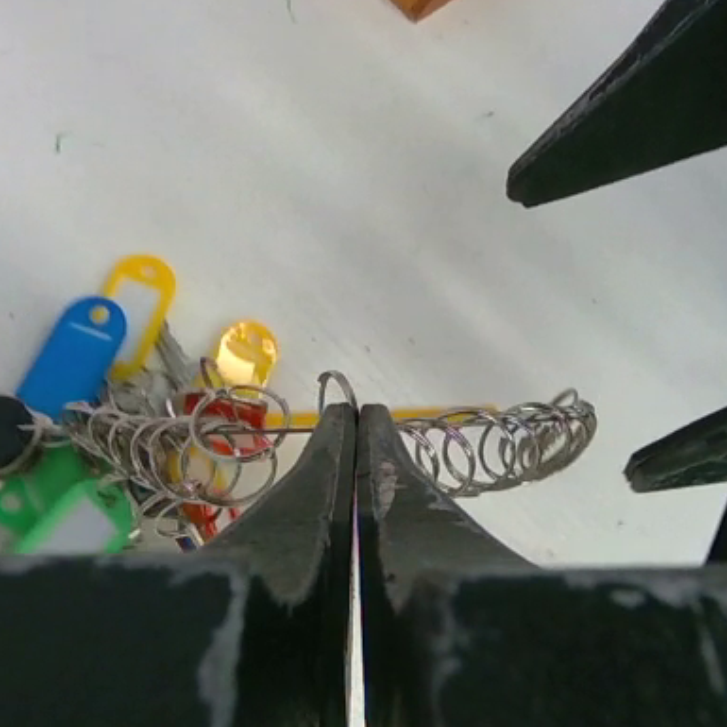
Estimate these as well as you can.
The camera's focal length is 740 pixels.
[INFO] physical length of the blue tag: 4 cm.
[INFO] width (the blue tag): 2 cm.
